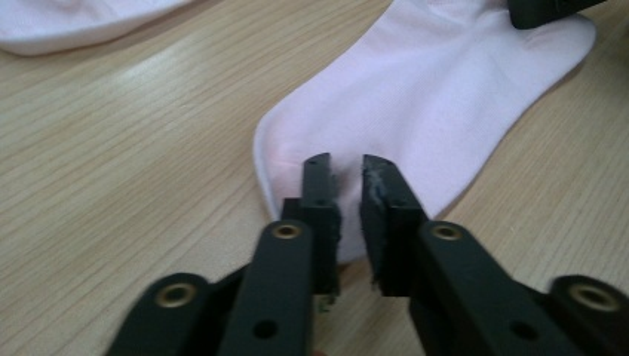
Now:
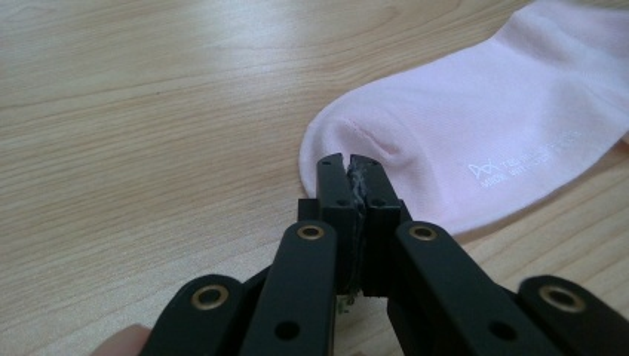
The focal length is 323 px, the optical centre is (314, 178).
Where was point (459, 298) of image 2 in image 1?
on the gripper
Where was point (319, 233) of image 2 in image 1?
on the gripper
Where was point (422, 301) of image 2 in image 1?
on the gripper
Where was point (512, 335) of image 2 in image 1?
on the gripper
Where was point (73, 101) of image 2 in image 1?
out of view
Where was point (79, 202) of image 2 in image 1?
out of view
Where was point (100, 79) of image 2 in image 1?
out of view
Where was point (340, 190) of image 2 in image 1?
on the gripper
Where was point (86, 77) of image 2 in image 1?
out of view
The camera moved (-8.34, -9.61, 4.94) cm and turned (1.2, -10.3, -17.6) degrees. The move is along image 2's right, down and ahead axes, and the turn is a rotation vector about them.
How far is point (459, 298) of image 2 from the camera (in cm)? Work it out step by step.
Match in image 1: it moves with the camera, so can't triangulate
Depth: about 5.3 cm
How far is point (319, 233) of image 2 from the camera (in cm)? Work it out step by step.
Match in image 1: it moves with the camera, so can't triangulate
Depth: about 7.1 cm
